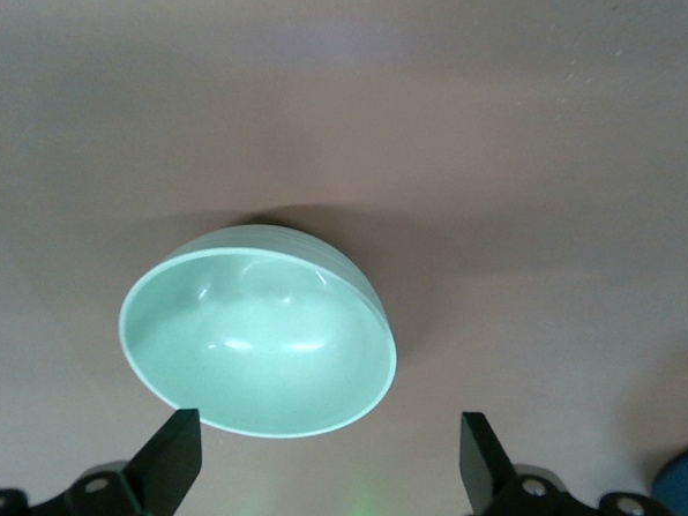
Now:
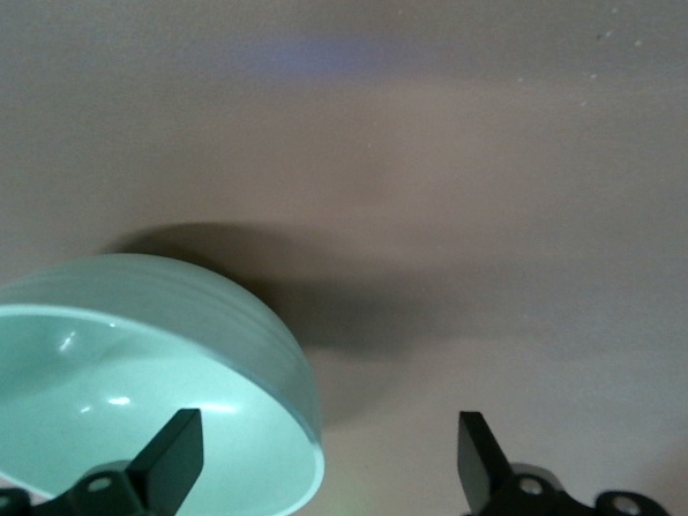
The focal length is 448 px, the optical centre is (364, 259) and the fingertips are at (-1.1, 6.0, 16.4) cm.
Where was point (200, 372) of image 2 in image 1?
[294, 316]
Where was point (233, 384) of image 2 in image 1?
[316, 327]
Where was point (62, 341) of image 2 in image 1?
[201, 291]
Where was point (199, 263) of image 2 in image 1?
[299, 232]
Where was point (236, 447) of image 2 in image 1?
[312, 379]
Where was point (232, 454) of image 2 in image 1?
[312, 382]
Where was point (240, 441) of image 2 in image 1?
[316, 374]
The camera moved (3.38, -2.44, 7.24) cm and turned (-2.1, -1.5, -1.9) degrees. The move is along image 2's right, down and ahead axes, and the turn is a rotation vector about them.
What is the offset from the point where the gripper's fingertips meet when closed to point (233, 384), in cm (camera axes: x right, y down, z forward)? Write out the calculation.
Match in image 1: (316, 327)
Lens distortion: small
Corrected for the turn = (316, 327) rotated by (2.1, 1.5, 1.9) degrees = (326, 309)
Shift in x = 326 - 233 = 93 px
Pixels from centre = 326 - 364 = -38 px
Depth = (focal length × move right - pixels from centre × move ahead) / shift = (448 × 3.38 - (-38) × 7.24) / 93 = (1514.24 - (-275.12)) / 93 = 1789.36 / 93 = 19.2 cm
Right of the camera = (x - centre x) × depth / focal length = (233 - 364) × 19.2 / 448 = -5.6 cm
Down from the camera = (y - centre y) × depth / focal length = (384 - 259) × 19.2 / 448 = 5.4 cm
From the fingertips = (right, down, depth) - fingertips = (-5.6, 5.4, 19.2) - (-1.1, 6.0, 16.4) = (-4.5, -0.6, 2.8) cm
Between the fingers? no
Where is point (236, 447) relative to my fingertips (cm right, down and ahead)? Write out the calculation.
Match in image 1: (312, 379)
Lens distortion: small
Corrected for the turn = (312, 379) rotated by (2.1, 1.5, 1.9) degrees = (321, 360)
Shift in y = 360 - 447 = -87 px
Pixels from centre = 360 - 259 = 101 px
Depth = (focal length × move down - pixels from centre × move ahead) / shift = (448 × (-2.44) - 101 × 7.24) / (-87) = (-1093.12 - 731.24) / (-87) = -1824.36 / (-87) = 21.0 cm
Right of the camera = (x - centre x) × depth / focal length = (236 - 364) × 21.0 / 448 = -6.0 cm
Down from the camera = (y - centre y) × depth / focal length = (447 - 259) × 21.0 / 448 = 8.8 cm
From the fingertips = (right, down, depth) - fingertips = (-6.0, 8.8, 21.0) - (-1.1, 6.0, 16.4) = (-4.9, 2.8, 4.6) cm
Between the fingers? no
